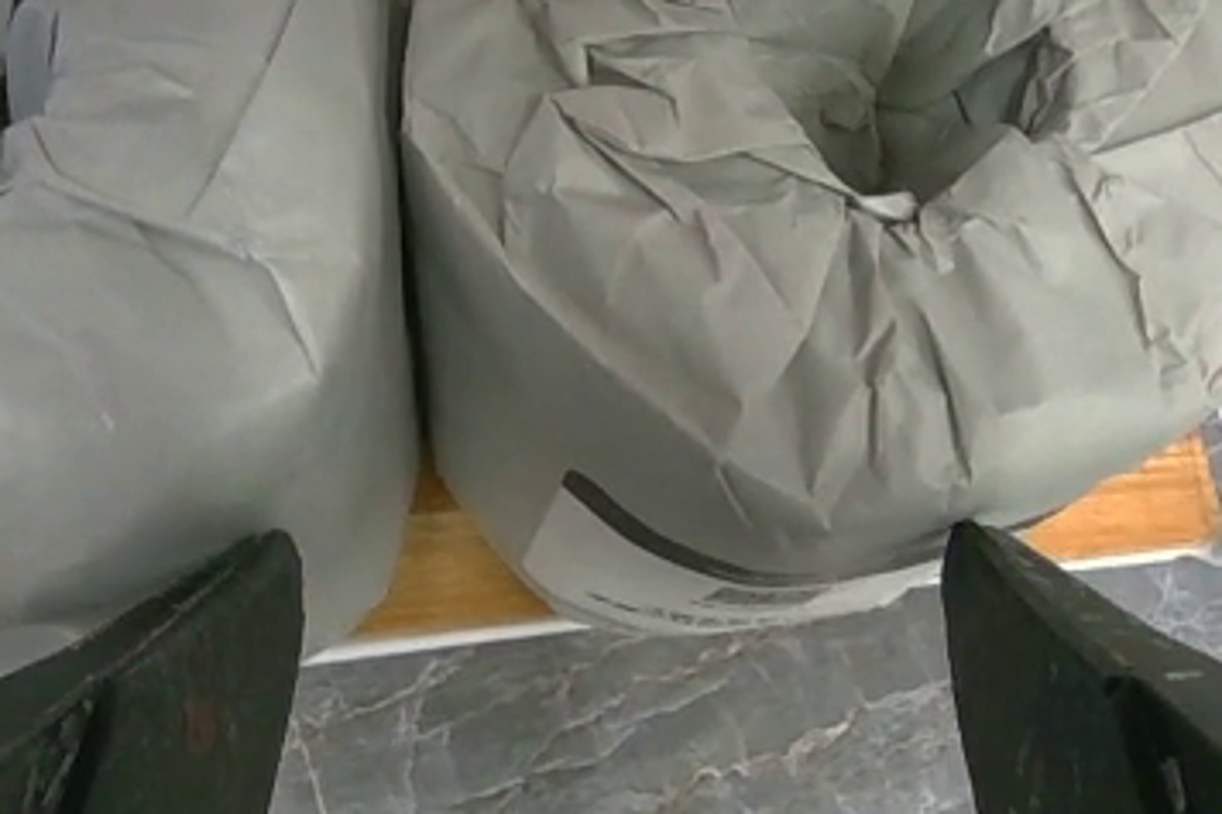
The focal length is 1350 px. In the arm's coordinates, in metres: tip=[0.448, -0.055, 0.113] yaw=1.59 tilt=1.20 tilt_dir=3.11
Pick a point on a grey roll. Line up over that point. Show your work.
Grey roll: pixel (880, 73)
Where the gripper would land: (604, 601)
Offset right in the picture ≈ 0.030 m
Offset up in the picture ≈ 0.057 m
Picture right, in the arm's axes = (cos(yaw), sin(yaw)) = (cos(1.59), sin(1.59)) = (-0.019, 1.000)
Picture up, in the arm's axes = (-sin(yaw), cos(yaw)) = (-1.000, -0.019)
Move = offset right × picture right + offset up × picture up = 0.030 × (-0.019, 1.000) + 0.057 × (-1.000, -0.019) = (-0.058, 0.029) m
Goal = tip + move = (0.448, -0.055) + (-0.058, 0.029) = (0.390, -0.026) m
Length of the move = √((-0.058)² + 0.029²) = 0.065 m
Lined up to begin with (within 0.02 m)? 0.065 ≥ 0.02, so no
